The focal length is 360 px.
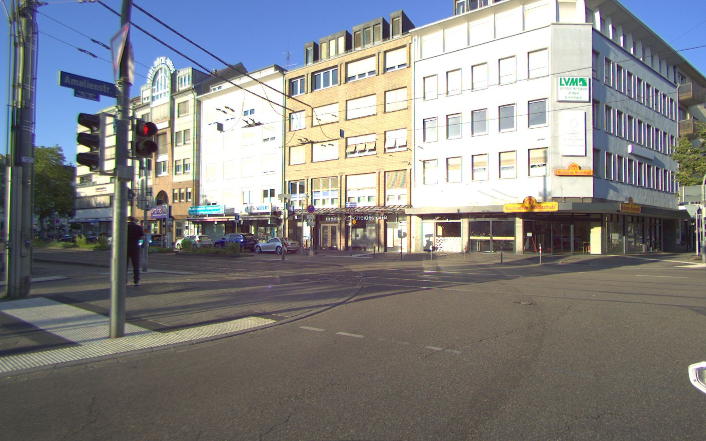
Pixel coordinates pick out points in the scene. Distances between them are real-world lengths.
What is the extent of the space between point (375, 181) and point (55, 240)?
102 feet

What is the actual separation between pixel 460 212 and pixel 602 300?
18.5 metres

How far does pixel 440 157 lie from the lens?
2653 centimetres

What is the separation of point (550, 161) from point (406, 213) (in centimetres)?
1026

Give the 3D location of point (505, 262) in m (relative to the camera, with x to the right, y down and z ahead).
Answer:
(7.01, 1.77, 17.01)

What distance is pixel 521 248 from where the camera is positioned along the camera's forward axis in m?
23.7

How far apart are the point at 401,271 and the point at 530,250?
579 inches

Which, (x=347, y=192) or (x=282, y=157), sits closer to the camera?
(x=347, y=192)

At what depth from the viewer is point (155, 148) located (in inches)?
1804

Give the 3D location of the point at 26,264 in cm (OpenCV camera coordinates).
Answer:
(-734, 88, 808)

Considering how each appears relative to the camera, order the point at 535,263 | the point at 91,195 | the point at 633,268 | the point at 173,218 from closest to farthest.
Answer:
the point at 633,268 < the point at 535,263 < the point at 173,218 < the point at 91,195

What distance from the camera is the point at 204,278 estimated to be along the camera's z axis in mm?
10197

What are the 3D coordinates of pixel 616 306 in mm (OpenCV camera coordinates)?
(4849, 1494, 6737)

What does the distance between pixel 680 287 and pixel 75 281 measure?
50.7 ft

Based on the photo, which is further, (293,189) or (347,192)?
(293,189)

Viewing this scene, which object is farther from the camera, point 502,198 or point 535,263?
point 502,198

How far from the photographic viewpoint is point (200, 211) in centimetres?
3981

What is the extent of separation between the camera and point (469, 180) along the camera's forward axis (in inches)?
999

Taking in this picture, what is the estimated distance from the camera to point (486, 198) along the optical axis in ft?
81.0

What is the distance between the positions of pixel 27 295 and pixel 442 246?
22.9 meters

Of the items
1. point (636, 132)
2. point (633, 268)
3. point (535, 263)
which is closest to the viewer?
point (633, 268)

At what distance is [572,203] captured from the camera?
20.7 m

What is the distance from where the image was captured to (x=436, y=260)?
17.7 meters
